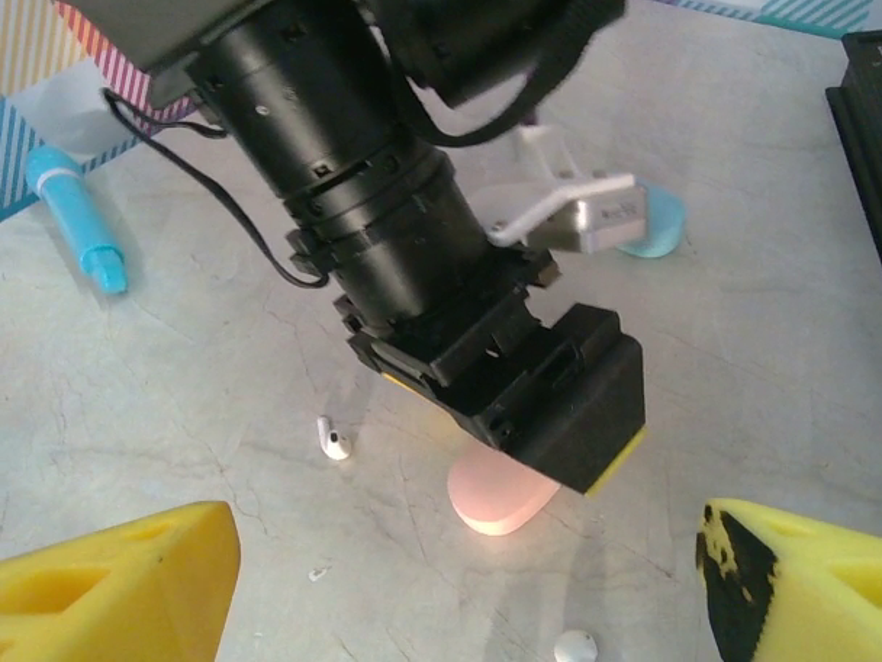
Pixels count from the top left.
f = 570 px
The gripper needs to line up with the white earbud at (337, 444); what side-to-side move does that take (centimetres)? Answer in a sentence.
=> The sideways correction needed to align the end effector with the white earbud at (337, 444) is 7 centimetres left.
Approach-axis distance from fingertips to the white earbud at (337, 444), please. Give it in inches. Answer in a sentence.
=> The gripper's remaining advance to be level with the white earbud at (337, 444) is 7 inches.
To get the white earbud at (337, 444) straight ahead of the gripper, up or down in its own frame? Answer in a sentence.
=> To aim directly at the white earbud at (337, 444), the end effector must shift, in its own frame, down.
